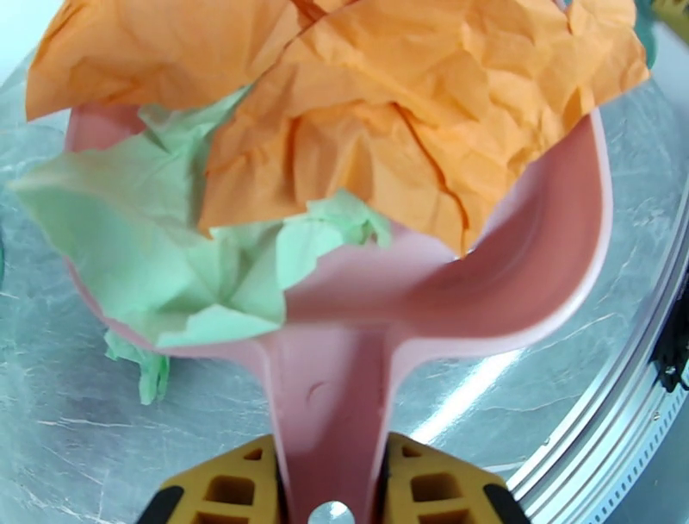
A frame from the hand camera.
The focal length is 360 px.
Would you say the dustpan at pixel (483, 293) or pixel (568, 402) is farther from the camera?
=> Pixel (568, 402), I'd say.
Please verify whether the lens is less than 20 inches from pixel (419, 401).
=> Yep
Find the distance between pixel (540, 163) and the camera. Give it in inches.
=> Depth: 3.7 inches.
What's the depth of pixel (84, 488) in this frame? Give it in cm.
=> Its depth is about 20.9 centimetres.
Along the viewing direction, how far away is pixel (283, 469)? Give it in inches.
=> Around 2.6 inches.
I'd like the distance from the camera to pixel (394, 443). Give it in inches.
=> Looks like 3.2 inches.
